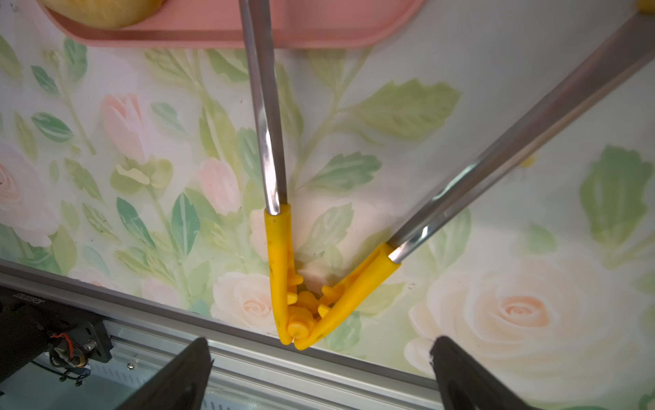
<question>If the end effector wanted to touch the pink tray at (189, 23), how should it shift along each of its own axes, in meters? No need to be exact.</question>
<answer>0.07 meters to the left, 0.12 meters up, 0.09 meters forward</answer>
